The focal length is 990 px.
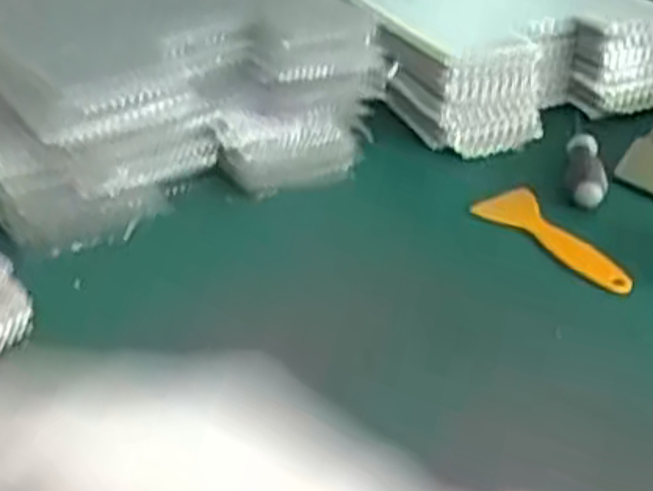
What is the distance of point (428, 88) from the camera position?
762 mm

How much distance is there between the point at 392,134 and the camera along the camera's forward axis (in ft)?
2.50

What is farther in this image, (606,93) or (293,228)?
(606,93)

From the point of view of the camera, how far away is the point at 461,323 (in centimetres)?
75.2

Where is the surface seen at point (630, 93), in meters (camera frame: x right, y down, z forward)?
(0.261, -0.130, 0.834)

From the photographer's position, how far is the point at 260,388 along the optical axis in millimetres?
197

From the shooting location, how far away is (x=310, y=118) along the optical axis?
2.296 ft

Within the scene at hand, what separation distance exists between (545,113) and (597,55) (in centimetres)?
6.5

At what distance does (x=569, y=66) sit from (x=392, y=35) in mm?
183

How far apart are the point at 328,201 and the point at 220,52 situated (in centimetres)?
13.5

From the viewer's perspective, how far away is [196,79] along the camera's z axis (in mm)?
634

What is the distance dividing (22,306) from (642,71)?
54.0cm

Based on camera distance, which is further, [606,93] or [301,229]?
[606,93]

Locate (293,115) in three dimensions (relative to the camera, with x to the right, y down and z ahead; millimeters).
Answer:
(-23, -91, 694)

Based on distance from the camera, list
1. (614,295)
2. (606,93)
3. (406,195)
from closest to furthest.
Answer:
(614,295) → (406,195) → (606,93)

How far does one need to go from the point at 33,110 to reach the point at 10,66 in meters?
0.05

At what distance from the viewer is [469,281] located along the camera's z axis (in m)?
0.73

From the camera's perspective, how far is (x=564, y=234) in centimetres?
68.4

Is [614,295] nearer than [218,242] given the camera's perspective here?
Yes

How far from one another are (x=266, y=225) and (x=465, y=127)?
17.3 cm

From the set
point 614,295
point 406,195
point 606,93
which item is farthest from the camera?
point 606,93

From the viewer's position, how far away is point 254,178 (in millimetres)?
702

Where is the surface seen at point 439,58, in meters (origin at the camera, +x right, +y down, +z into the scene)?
(0.085, -0.141, 0.744)
